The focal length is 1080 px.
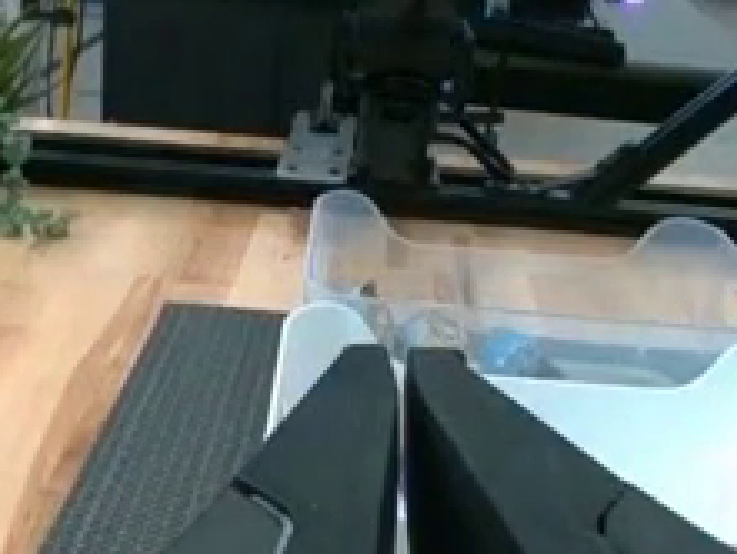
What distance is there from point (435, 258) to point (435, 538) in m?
0.58

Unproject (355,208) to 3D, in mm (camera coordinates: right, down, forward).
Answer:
(-8, -37, 575)

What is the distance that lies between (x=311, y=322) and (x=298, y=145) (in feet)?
1.53

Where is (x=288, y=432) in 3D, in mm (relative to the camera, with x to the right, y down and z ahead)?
(-6, 12, 85)

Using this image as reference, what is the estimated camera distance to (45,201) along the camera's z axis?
75.3 centimetres

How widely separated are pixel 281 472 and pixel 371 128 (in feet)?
2.35

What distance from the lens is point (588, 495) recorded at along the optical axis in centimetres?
7.5

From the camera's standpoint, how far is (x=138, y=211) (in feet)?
2.43

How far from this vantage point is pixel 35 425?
48.6cm

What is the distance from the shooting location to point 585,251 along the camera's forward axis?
0.78 m

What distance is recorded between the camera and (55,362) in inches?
21.23

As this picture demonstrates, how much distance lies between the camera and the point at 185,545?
6.7 cm

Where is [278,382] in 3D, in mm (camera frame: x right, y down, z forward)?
(-30, 34, 358)

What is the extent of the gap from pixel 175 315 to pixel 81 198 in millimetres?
205

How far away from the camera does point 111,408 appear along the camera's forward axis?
498 millimetres

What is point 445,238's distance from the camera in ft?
2.49

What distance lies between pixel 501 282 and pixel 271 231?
0.539 feet
